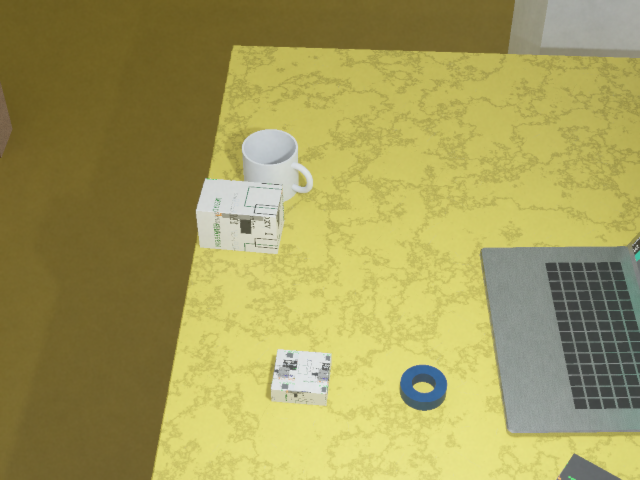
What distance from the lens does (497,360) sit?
153.9 centimetres

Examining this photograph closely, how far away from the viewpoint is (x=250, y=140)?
5.803 ft

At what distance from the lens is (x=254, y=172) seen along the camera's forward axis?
1.735 metres

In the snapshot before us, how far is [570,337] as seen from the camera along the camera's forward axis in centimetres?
156.4

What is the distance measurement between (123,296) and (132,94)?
81.9cm

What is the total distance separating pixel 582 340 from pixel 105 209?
1784mm

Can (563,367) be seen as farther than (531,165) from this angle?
No

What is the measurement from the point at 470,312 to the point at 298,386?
288mm

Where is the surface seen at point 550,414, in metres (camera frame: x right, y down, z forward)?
(0.301, 0.228, 1.474)

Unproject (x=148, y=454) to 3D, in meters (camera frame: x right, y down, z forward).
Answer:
(-0.381, 0.476, 2.507)

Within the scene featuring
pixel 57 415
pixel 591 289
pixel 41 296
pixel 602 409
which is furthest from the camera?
pixel 41 296

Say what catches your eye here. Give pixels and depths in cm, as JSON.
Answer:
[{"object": "mug", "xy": [270, 153], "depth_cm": 180.8}]

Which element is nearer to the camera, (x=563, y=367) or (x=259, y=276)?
(x=563, y=367)

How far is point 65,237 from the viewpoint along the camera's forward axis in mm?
2984

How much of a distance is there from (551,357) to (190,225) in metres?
1.627

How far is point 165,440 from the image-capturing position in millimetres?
1462

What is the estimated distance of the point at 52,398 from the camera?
2.615 meters

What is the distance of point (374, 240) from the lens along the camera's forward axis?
171.6cm
